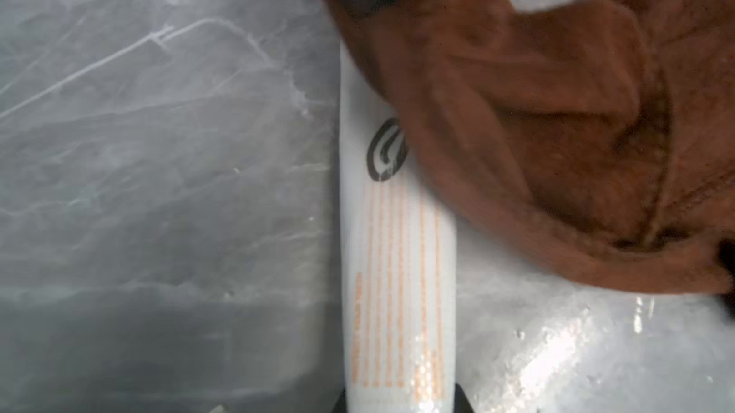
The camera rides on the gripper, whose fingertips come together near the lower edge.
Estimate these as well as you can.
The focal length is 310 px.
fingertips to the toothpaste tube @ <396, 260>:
left 0.00 metres; up 0.04 metres; forward 0.01 metres
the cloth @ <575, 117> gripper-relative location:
right 0.05 metres; up 0.07 metres; forward 0.04 metres
